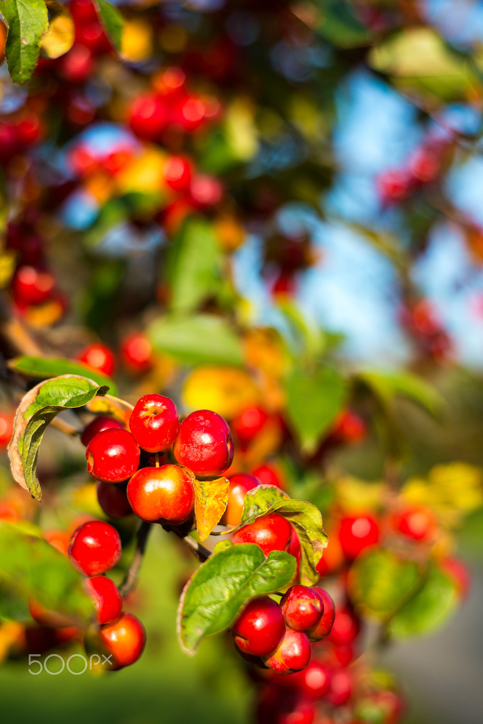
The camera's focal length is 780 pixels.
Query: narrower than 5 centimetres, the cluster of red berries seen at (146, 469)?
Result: yes
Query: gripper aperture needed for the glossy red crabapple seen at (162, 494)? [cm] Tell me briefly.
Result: Close to 1.4 centimetres.
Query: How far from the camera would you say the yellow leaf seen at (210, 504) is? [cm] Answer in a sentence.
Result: That's 16.7 centimetres.
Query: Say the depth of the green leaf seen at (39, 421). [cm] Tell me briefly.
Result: 16.7 centimetres, roughly.
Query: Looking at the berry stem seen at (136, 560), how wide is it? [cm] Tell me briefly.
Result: Approximately 0.2 centimetres.
